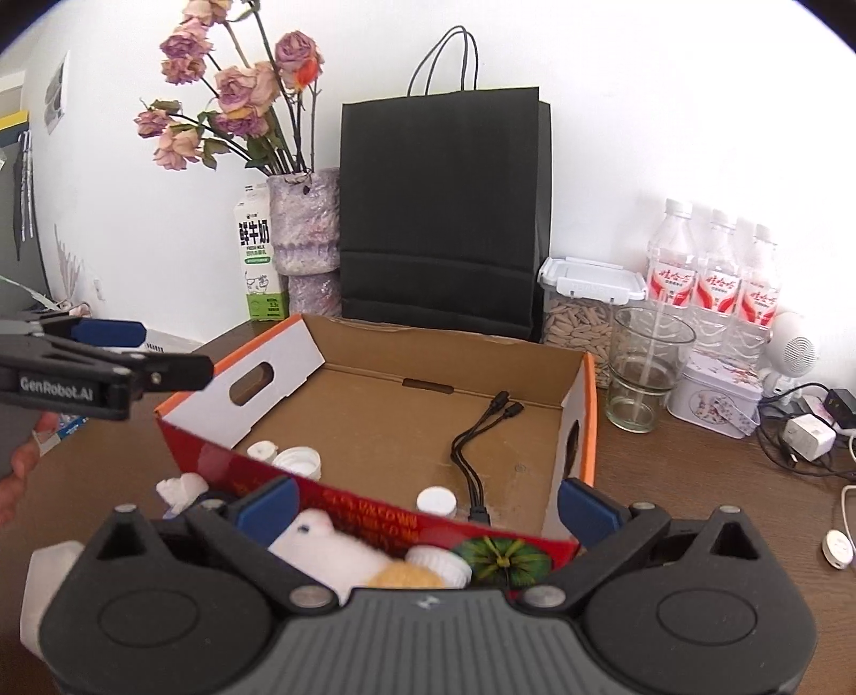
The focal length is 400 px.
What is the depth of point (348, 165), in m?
0.431
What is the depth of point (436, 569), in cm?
20.5
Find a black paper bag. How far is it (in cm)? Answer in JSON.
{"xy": [447, 182], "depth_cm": 39.5}
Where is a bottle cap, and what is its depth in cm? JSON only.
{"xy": [435, 500], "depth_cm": 28.5}
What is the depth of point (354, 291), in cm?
51.0
